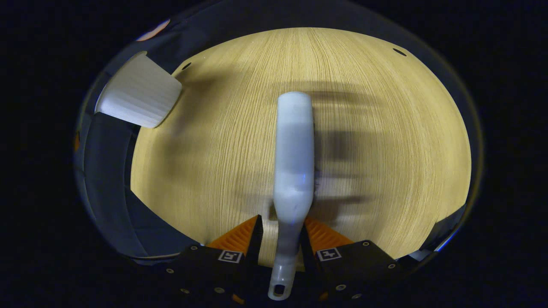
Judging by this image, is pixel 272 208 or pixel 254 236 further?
pixel 272 208

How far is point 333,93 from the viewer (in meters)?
0.146

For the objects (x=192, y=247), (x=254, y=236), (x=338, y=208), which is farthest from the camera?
(x=338, y=208)

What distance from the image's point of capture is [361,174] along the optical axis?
0.134 m

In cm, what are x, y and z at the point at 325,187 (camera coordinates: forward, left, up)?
(14.3, -5.7, -3.8)

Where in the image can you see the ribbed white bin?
(138,96)

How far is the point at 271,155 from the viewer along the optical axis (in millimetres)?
159

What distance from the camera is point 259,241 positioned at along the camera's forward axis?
0.108 m

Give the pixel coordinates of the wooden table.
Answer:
[222,162]

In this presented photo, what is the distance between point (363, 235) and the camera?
125 millimetres

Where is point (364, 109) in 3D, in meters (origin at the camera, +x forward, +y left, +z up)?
(0.137, -0.113, 0.069)

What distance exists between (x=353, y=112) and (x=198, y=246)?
21.9 centimetres

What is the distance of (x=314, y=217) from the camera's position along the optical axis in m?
0.143

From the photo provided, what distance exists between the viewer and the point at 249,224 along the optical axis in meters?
0.117

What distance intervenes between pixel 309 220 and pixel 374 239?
0.123m

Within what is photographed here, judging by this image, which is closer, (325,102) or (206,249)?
(206,249)

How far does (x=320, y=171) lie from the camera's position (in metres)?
0.146

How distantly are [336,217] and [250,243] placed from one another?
0.106 m

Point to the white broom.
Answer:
(294, 149)

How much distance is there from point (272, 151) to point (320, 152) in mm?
56
